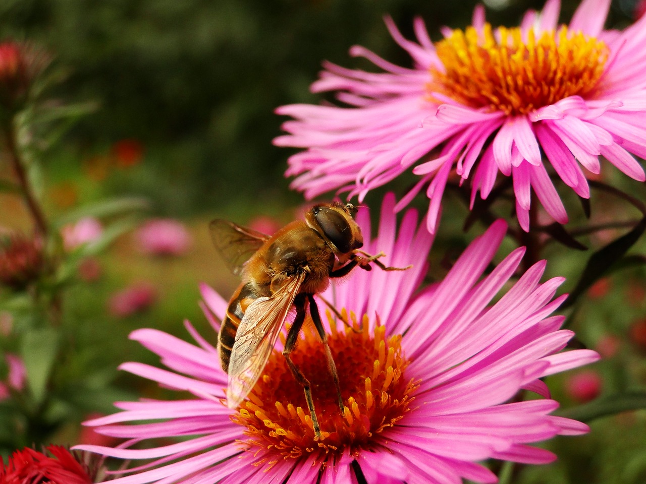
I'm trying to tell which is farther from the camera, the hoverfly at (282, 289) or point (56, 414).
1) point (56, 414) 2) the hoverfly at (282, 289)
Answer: 1
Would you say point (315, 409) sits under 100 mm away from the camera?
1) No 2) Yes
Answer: 2
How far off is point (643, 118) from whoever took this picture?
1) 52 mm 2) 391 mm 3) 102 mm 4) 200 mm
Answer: 1
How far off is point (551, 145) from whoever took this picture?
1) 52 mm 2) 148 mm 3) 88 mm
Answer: 1
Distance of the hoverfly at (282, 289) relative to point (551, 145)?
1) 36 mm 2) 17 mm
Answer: 2
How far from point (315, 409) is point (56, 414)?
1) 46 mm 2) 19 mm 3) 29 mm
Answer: 3
